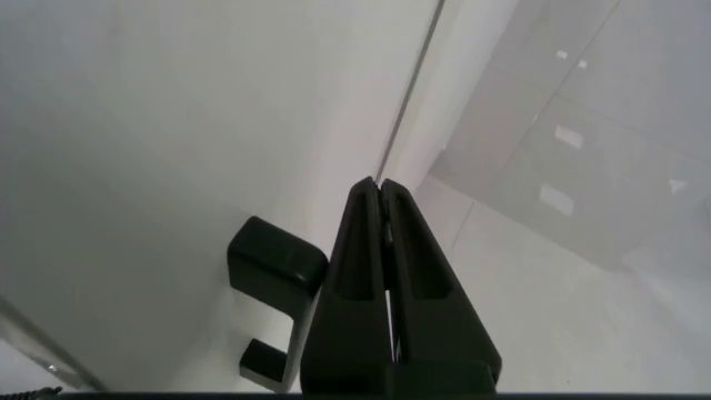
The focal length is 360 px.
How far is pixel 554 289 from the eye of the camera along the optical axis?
0.961m

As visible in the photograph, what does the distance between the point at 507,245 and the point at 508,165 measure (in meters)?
0.234

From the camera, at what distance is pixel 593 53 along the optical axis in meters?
0.785

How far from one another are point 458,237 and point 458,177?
22.5 centimetres

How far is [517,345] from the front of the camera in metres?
0.839

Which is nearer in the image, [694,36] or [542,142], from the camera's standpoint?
[694,36]

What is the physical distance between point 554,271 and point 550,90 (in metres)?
0.499

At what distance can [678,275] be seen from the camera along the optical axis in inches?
40.44

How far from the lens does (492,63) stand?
88.6 centimetres

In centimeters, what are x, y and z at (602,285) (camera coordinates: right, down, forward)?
(70.9, 23.7, 99.8)

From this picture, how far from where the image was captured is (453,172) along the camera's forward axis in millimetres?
1148

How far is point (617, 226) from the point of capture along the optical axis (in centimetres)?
100.9

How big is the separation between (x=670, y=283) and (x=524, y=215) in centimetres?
44.9

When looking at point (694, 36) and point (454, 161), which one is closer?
point (694, 36)

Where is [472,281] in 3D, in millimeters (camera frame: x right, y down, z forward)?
(312, 210, 931)

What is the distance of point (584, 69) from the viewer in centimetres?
81.0

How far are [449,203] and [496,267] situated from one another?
0.760 feet

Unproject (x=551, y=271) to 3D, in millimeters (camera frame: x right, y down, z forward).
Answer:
(561, 198, 1000)

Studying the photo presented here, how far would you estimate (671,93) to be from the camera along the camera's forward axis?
0.778 m

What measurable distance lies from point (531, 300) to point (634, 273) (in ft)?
1.255
